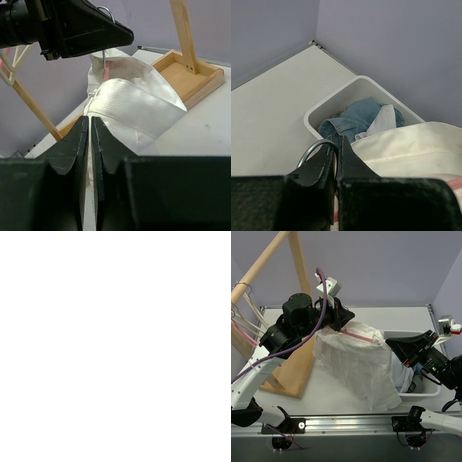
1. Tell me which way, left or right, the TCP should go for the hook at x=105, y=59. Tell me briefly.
The hook at x=105, y=59? right.
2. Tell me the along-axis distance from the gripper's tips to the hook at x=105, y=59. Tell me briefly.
The hook at x=105, y=59: 15.2 cm.
